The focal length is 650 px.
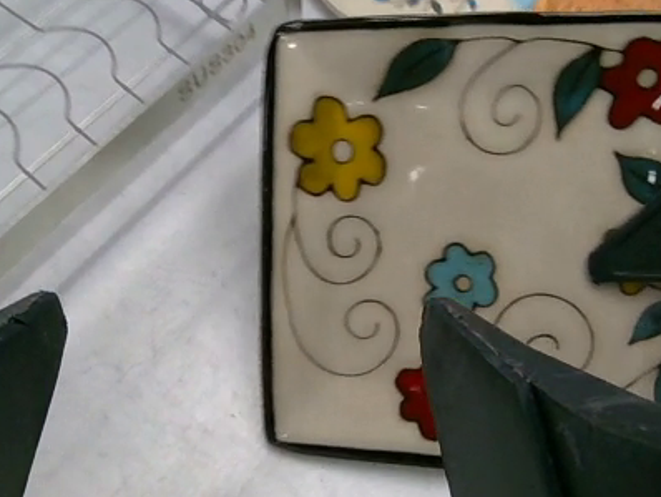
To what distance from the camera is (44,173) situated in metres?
0.395

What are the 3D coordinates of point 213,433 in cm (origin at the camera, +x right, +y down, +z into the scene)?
(-6.1, 9.6, 33.8)

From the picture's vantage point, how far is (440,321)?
13.5 centimetres

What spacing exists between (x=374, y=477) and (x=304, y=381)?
0.062m

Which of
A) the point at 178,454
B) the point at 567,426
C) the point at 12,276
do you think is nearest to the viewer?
the point at 567,426

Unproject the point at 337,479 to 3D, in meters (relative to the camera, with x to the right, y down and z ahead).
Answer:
(0.003, 0.117, 0.334)

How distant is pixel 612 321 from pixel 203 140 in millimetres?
258

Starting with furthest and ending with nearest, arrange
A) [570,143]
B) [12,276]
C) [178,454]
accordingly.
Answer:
[12,276], [178,454], [570,143]

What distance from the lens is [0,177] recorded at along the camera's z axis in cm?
39.2

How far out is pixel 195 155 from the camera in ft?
1.355

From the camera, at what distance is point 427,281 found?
1.050ft

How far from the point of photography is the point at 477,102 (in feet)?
1.016

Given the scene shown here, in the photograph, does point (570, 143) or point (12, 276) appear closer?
point (570, 143)

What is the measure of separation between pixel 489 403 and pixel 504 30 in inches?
9.42

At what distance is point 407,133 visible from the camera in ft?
1.025

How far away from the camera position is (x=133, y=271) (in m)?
0.374

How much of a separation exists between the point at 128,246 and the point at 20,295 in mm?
68

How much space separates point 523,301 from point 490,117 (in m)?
0.088

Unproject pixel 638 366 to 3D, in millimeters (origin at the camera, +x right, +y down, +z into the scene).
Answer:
(143, 55, 320)

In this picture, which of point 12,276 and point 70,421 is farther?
point 12,276

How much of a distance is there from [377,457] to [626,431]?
26.8cm

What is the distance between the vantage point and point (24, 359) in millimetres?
123
